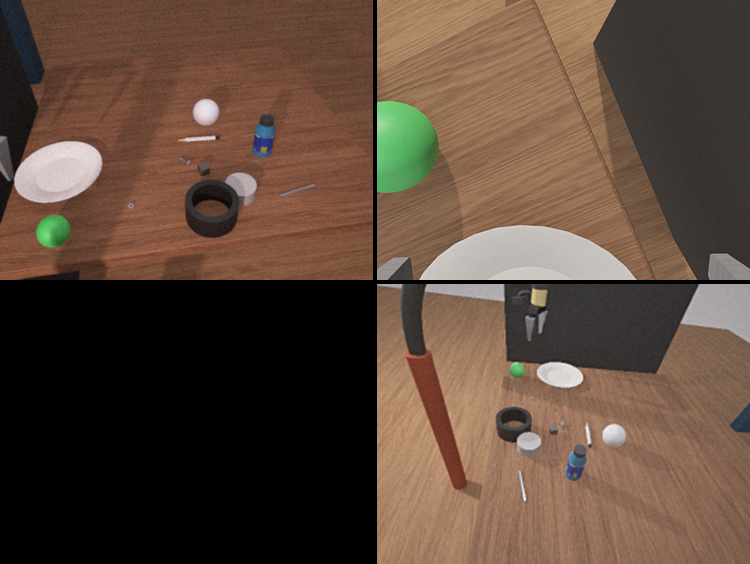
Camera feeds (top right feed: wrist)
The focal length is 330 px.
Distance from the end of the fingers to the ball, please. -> Estimated at 0.124 m.
